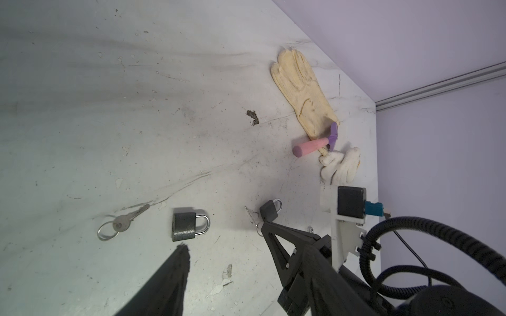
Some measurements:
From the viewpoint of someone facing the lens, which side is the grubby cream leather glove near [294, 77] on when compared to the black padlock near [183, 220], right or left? left
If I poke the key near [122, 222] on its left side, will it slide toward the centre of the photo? yes
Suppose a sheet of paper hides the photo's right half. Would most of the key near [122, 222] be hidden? no
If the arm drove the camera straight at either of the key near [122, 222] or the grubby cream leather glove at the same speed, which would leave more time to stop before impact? the grubby cream leather glove
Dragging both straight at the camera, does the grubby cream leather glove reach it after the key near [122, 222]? yes
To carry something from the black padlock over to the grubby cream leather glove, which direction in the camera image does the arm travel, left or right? right
